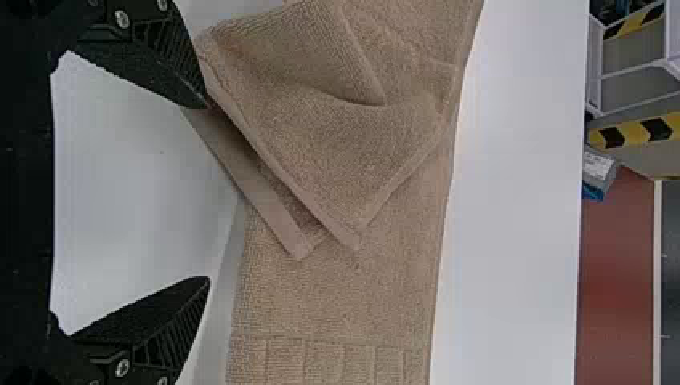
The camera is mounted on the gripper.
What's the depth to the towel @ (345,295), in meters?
0.261 m.
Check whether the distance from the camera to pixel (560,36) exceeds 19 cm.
Yes.
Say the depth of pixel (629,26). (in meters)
1.914 m.
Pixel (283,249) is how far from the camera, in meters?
0.242 m.
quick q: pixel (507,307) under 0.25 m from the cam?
No.
